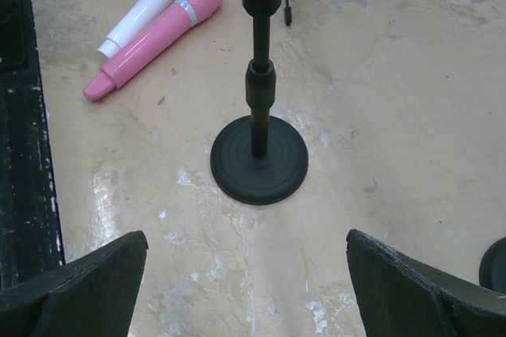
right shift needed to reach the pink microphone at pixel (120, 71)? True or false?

false

